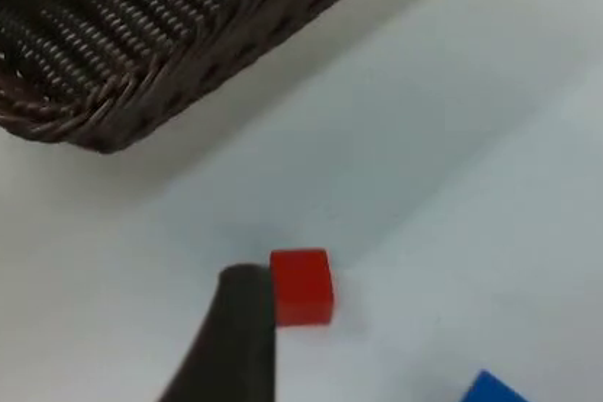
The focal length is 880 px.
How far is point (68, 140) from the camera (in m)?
0.416
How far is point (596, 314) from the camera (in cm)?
44.3
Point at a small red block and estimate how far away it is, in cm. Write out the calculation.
Location: (302, 285)
Edges: (300, 250), (304, 325)
Apparent size = √((304 − 300)² + (325 − 250)²) = 75 px
Real size ≈ 3.8 cm
Depth = focal length × real size ÷ apparent size = 880 × 3.8 ÷ 75 = 44.6 cm
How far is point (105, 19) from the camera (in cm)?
55.7
